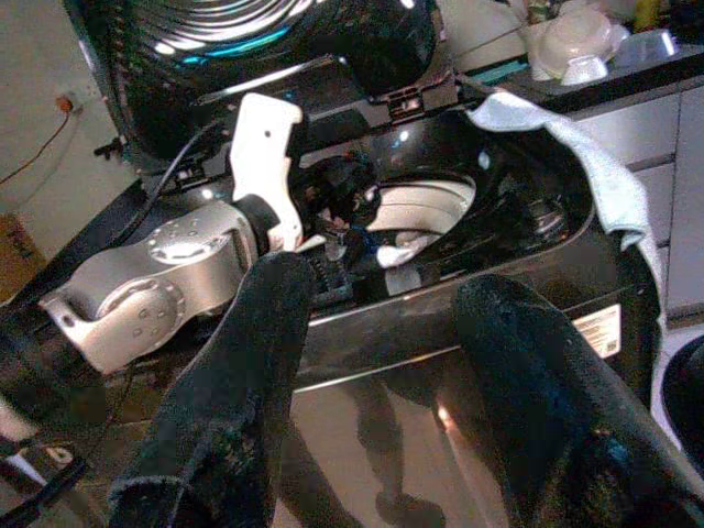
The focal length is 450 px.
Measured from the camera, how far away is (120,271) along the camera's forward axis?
247 millimetres

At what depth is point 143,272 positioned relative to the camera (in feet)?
0.81

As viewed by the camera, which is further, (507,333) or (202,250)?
(202,250)

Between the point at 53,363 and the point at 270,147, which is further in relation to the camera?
the point at 270,147

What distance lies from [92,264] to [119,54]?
1.673 feet

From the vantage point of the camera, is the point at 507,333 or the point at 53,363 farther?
the point at 53,363

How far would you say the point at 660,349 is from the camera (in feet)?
1.12

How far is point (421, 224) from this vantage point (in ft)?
2.27

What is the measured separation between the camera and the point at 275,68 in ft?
2.00

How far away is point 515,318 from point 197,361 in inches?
2.11

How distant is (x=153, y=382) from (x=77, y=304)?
0.325ft

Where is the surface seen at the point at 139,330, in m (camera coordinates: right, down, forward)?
(-0.114, 0.039, 0.247)

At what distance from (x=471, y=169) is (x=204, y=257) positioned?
0.37 metres

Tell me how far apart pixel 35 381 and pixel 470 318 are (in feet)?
0.76

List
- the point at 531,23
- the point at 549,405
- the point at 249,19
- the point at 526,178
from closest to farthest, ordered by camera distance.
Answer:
1. the point at 549,405
2. the point at 526,178
3. the point at 249,19
4. the point at 531,23

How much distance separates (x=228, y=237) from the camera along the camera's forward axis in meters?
0.28

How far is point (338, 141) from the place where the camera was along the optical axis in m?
0.65

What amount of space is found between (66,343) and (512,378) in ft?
0.77

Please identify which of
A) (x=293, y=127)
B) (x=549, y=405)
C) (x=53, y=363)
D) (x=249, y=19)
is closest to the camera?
(x=549, y=405)

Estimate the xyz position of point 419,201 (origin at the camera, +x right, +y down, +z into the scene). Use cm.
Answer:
(11.6, -8.9, 68.1)

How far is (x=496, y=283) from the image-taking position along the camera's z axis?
3.72 inches

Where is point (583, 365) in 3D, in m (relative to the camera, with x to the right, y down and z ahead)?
(0.036, 0.016, 0.065)

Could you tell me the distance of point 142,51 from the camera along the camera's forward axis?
0.62 meters
